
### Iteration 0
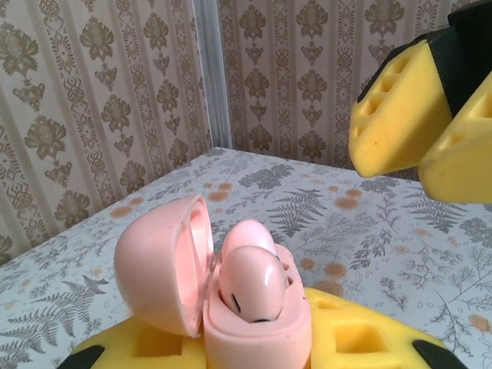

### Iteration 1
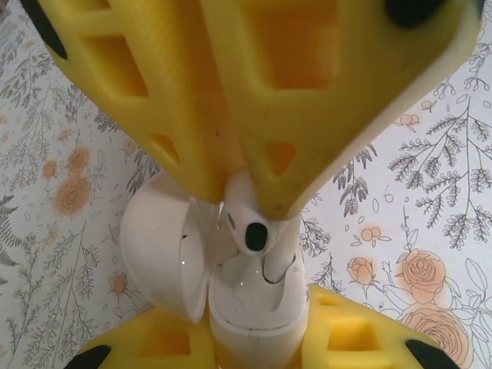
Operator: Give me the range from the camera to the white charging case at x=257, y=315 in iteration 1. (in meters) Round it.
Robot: 0.06 meters
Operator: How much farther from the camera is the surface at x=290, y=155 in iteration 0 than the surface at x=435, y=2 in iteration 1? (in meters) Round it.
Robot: 0.82 meters
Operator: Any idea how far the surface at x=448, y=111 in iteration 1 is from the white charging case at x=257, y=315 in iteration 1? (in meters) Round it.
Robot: 0.27 meters
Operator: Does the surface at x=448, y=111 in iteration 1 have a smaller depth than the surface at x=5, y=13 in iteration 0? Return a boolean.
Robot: true
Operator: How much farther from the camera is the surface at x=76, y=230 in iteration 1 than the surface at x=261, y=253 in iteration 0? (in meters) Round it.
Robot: 0.27 meters
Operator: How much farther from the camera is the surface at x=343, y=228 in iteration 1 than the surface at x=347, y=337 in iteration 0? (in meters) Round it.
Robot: 0.18 meters
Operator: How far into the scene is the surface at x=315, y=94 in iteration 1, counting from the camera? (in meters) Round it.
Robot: 0.04 meters
